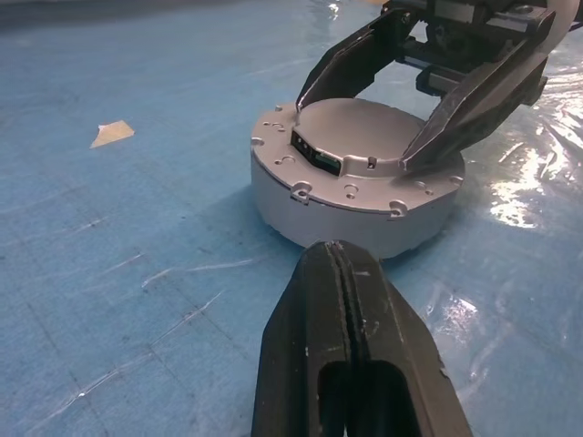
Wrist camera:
[request] Distance from camera to the spot at pixel [440, 89]: does it exceed 33cm? Yes or no?
[reply] No.
[request] Determine whether the motor housing seen at [347, 224] is located at a distance greater than 6cm from the camera. Yes or no?
[reply] Yes.
[request] From the camera's point of view, is the spot at pixel [320, 125] more than 8cm away? Yes or no?
[reply] Yes.
[request] Checking: how far is the motor housing seen at [347, 224] from the spot at pixel [92, 126]?
[reply] They're about 20.5cm apart.
[request] So how far away from us is the spot at pixel [186, 397] in this picture?
[reply] About 10.7cm.
[request] Verify: the spot at pixel [92, 126] has smaller depth from the camera than the spot at pixel [14, 237]. Yes or no?
[reply] No.
[request] Camera distance of the spot at pixel [238, 145]?
[reply] About 22.8cm from the camera.
[request] How far does the camera sit from the spot at pixel [291, 255]?
[reply] It's 15.4cm away.
